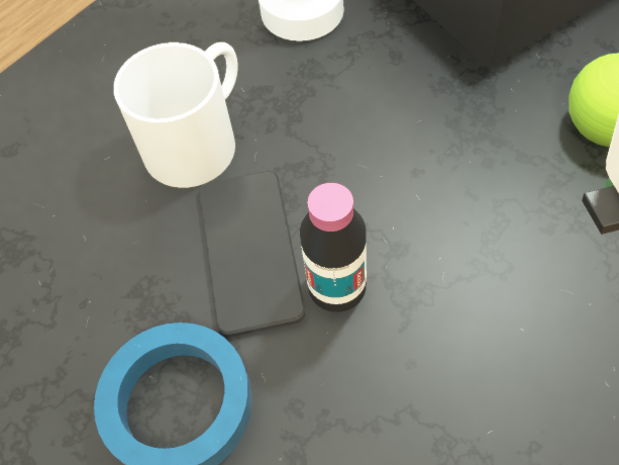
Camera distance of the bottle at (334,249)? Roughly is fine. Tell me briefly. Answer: Depth: 505 mm.
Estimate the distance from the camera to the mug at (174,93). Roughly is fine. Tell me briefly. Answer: Estimated at 666 mm.
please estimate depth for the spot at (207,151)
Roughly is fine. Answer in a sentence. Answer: Its depth is about 623 mm.
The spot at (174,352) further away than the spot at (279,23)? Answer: No
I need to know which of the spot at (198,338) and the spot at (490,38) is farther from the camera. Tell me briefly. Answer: the spot at (490,38)
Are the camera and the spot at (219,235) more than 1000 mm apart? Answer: No
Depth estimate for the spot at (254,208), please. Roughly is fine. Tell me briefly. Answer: 628 mm.
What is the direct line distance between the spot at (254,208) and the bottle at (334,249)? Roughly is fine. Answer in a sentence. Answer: It's about 142 mm.
